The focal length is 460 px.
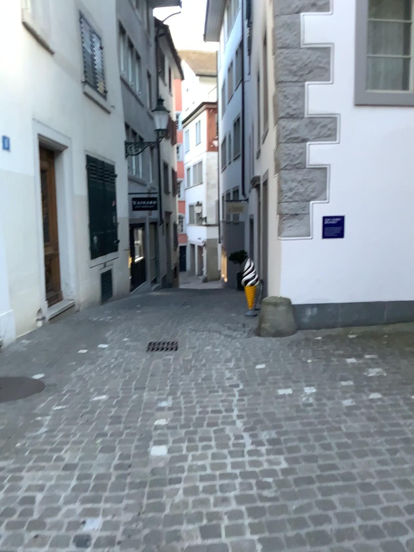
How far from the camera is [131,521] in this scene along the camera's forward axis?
81.6 inches

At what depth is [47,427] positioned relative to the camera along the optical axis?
3.16 meters

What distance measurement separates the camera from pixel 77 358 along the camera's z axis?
4.92 m

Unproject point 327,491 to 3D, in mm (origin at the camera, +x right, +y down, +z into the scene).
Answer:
(592, 1079, 2236)

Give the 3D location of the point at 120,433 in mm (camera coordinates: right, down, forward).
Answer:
(-564, 1080, 3035)

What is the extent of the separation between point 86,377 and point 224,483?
2.25 metres

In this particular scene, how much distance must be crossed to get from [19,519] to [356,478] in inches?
64.4

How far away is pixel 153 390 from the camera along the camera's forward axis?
12.7 feet

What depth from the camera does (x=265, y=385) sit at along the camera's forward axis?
382 cm

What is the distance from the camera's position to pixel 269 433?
291 centimetres

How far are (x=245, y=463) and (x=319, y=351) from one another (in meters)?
2.50

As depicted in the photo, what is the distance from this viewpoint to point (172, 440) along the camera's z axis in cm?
291

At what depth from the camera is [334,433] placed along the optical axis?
2.85m

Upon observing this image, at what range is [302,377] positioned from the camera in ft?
13.1

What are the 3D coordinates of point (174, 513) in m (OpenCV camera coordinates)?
(-0.15, 1.13, 2.13)
